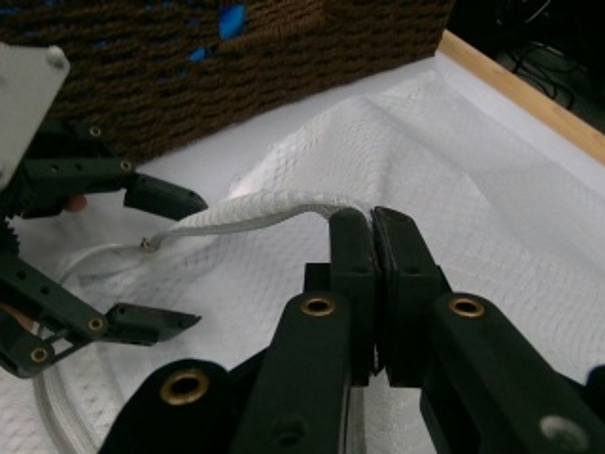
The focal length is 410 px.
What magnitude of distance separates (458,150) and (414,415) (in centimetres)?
20.1

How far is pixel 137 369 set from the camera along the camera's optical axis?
0.210 m

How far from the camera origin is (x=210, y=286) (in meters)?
0.237

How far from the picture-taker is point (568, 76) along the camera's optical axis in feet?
4.993

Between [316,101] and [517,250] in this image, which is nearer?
[517,250]

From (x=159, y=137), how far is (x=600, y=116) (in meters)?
1.647

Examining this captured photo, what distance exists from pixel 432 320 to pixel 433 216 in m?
0.215

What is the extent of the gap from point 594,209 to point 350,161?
179mm

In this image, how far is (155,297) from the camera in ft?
0.758

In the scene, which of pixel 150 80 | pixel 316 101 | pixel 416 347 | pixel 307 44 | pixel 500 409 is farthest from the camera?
pixel 316 101

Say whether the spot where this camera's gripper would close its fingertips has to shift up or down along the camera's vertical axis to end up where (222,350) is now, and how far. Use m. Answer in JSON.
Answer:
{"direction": "down", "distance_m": 0.058}

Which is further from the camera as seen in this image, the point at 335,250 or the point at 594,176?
the point at 594,176

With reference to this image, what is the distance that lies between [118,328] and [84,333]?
0.53 inches

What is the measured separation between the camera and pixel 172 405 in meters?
0.054

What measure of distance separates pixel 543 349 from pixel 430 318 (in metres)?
0.192

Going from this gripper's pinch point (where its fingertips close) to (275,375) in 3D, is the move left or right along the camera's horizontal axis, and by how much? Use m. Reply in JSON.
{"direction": "left", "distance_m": 0.021}

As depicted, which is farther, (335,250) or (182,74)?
(182,74)

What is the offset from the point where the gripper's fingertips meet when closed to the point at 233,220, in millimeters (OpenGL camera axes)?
(-46, 9, -66)

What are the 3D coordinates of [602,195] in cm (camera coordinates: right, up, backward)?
(22.7, 2.4, -29.4)

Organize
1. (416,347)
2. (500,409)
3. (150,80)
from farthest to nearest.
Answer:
(150,80), (416,347), (500,409)

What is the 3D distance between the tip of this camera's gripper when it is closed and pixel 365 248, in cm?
2.3

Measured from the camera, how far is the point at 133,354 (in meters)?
0.215

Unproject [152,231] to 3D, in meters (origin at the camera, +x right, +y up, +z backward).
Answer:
(-0.092, -0.003, -0.261)

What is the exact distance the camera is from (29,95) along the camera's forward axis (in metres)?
0.147

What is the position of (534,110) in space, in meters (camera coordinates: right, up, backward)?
(0.220, 0.110, -0.373)

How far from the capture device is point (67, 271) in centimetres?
22.8

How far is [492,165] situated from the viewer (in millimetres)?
303
